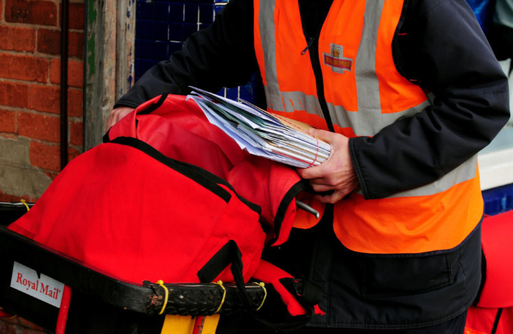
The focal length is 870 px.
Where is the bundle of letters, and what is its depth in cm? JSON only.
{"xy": [262, 130], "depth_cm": 140.7}
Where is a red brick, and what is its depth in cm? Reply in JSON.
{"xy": [55, 42], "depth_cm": 229.6}
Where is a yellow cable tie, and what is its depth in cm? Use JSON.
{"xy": [165, 298], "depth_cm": 126.2}
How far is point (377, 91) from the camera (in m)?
1.482
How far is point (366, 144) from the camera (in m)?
1.448
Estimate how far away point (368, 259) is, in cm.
154.4
